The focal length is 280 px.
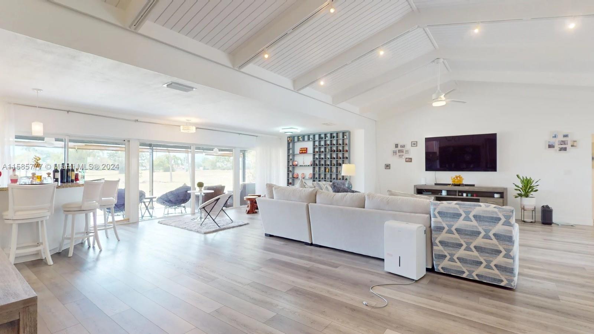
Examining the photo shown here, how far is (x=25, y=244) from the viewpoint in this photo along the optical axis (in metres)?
3.82

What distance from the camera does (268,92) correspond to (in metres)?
4.99

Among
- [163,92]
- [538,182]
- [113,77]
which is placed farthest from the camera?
[538,182]

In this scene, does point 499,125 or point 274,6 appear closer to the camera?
point 274,6

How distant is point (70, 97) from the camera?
4.68 m

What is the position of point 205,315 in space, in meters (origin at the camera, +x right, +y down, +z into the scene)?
(-0.79, 1.28, 2.44)

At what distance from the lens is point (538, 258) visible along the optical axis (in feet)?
12.8

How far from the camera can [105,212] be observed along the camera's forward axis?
5.09m

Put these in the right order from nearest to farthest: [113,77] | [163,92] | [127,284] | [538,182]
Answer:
[127,284] → [113,77] → [163,92] → [538,182]

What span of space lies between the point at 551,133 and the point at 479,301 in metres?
5.81

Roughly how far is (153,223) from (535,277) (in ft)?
22.1

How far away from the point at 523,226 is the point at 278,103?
562cm

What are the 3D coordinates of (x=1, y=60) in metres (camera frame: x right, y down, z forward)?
(-3.26, -1.17, 3.13)

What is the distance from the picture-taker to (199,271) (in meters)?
3.43

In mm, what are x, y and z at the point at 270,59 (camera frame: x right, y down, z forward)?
(-441, -1755, 4645)

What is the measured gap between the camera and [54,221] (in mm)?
4172

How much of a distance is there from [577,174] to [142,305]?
8397 mm

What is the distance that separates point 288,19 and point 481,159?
6122 millimetres

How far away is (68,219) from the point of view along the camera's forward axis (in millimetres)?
4480

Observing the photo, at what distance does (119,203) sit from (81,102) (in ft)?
7.83

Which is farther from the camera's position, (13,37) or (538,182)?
(538,182)

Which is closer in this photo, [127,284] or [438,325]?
[438,325]

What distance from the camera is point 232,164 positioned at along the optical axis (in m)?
8.98
